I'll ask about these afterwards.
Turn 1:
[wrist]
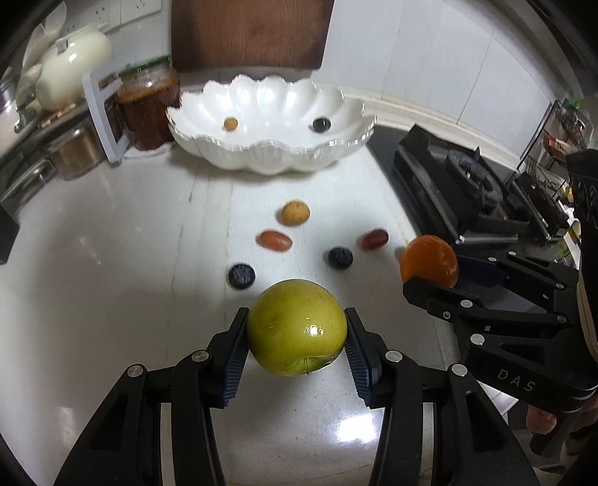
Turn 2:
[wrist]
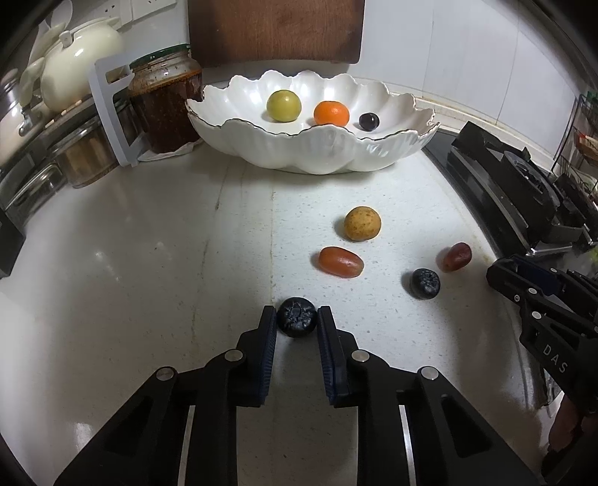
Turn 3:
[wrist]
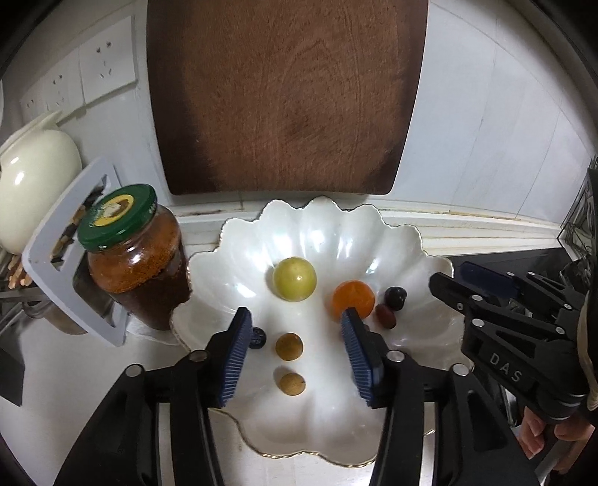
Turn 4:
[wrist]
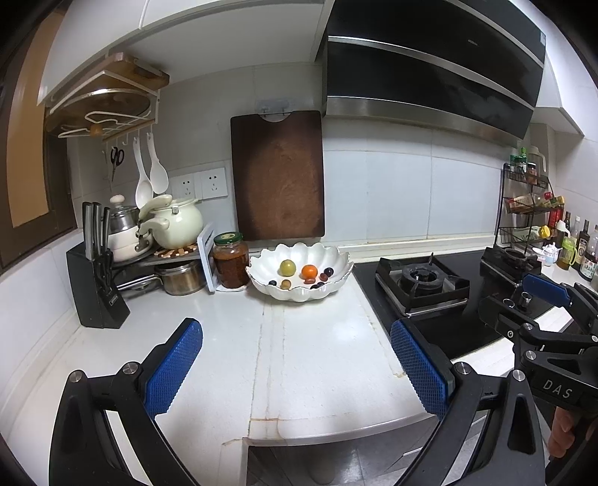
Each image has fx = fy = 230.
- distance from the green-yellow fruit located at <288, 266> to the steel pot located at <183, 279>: 303 millimetres
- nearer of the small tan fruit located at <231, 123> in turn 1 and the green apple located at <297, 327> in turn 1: the green apple
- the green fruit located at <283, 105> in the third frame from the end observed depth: 254 millimetres
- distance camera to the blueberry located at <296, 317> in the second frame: 118 millimetres
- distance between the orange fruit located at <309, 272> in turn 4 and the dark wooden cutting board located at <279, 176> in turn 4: 291 millimetres
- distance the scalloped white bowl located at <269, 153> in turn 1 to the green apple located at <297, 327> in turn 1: 161 millimetres
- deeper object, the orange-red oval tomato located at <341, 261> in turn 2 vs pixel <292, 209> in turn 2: pixel <292, 209> in turn 2
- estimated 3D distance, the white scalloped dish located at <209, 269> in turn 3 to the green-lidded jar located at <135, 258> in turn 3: 82 millimetres
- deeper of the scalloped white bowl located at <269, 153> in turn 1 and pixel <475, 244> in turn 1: pixel <475, 244> in turn 1
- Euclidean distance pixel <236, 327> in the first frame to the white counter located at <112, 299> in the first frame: 159 millimetres
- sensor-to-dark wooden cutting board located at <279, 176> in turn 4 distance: 645 millimetres
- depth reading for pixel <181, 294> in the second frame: 139 millimetres
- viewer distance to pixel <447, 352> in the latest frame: 338 millimetres
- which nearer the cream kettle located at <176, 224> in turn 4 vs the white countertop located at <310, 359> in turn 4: the white countertop
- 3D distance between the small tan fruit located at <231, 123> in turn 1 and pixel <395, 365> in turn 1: 353 millimetres
